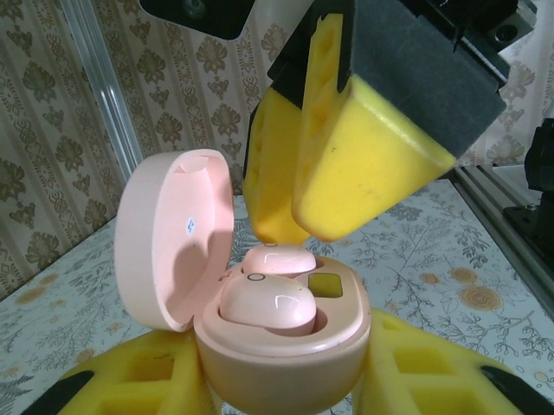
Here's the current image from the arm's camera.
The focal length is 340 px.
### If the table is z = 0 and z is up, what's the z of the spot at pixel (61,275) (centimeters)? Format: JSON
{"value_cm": 0.0}

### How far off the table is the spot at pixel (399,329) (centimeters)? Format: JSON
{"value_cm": 20.6}

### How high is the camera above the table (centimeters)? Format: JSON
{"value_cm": 26.4}

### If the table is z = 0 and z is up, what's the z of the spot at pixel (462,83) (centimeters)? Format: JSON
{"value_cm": 25.0}

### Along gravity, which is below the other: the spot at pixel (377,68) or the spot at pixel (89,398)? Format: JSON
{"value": "spot at pixel (89,398)"}

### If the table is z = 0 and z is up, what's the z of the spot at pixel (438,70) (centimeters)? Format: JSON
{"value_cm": 25.5}

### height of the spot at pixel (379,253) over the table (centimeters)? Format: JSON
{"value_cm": 0.0}

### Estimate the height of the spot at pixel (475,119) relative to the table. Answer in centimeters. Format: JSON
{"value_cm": 24.1}

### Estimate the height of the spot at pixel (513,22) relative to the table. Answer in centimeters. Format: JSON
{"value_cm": 26.2}

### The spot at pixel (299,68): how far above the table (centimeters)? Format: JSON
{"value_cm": 25.9}

